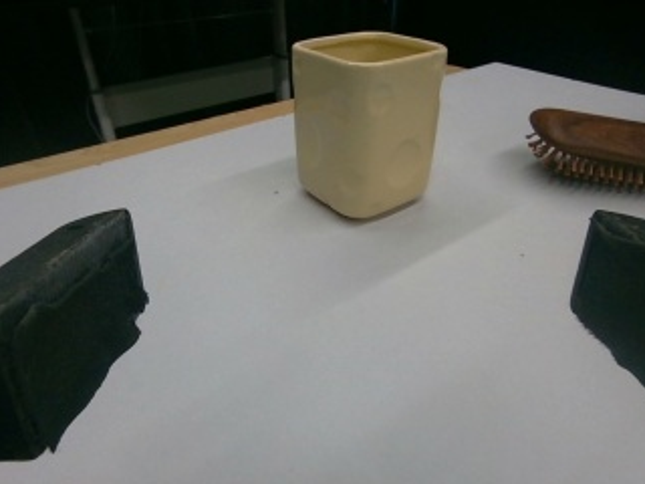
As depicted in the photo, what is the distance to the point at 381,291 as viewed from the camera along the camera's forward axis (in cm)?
25.7

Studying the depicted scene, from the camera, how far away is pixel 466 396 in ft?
0.65

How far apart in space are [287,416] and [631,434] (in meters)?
0.15

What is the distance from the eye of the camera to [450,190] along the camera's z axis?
356 mm

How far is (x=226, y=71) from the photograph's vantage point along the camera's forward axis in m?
1.76

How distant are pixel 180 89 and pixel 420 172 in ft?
5.31

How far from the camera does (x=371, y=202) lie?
0.30 metres

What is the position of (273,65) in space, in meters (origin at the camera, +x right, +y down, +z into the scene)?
(-0.208, -0.745, 1.846)

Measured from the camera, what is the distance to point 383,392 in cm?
20.1

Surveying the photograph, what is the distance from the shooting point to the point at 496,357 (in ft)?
0.71

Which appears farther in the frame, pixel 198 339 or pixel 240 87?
pixel 240 87

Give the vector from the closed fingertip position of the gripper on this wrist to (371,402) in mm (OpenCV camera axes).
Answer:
(11, 70, 85)

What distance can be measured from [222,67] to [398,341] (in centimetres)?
175.7

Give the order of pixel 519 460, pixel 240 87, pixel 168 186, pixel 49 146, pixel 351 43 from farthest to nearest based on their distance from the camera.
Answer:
1. pixel 240 87
2. pixel 49 146
3. pixel 168 186
4. pixel 351 43
5. pixel 519 460

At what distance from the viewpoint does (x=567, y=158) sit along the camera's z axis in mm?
347

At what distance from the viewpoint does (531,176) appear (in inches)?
14.84

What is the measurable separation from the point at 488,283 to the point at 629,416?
0.10 metres

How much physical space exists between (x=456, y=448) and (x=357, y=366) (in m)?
0.06

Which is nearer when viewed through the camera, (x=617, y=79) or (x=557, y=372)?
(x=557, y=372)

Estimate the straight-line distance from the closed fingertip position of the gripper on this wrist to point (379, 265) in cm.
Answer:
16.9

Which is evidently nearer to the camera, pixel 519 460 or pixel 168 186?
pixel 519 460

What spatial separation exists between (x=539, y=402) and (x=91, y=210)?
1.050ft

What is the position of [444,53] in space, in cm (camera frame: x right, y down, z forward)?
(7.7, -12.0, 27.6)

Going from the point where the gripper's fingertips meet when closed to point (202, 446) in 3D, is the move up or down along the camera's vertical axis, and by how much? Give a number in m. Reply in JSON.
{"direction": "down", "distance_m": 0.082}

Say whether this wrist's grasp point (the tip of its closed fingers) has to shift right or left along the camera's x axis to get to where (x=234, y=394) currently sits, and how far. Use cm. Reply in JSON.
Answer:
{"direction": "left", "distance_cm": 5.1}

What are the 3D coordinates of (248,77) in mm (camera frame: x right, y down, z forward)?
(-307, -687, 1830)

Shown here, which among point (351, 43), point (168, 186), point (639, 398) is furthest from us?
point (168, 186)
